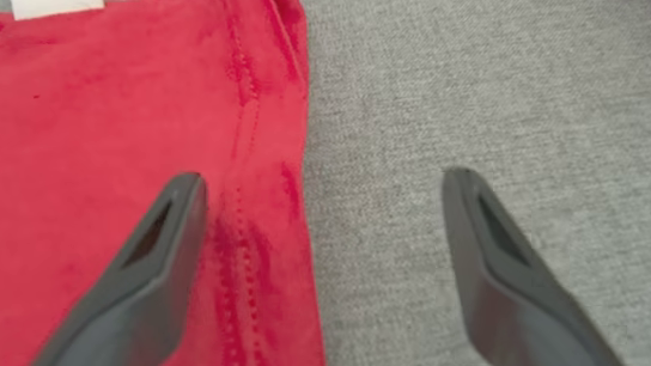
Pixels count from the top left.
1. Looking at this photo, would you say the surface at <327, 48> is nearer to the camera than the surface at <309, 315>?
Nope.
2. Looking at this photo, would you say the surface at <102, 313> is nearer to the camera than the surface at <220, 115>?
Yep.
3. Looking at this photo, would you say the surface at <497, 221> is nearer to the camera than the surface at <227, 83>?
Yep.
4. Report the depth value at the surface at <460, 48>.
The camera is 6.2 in from the surface at <460, 48>.
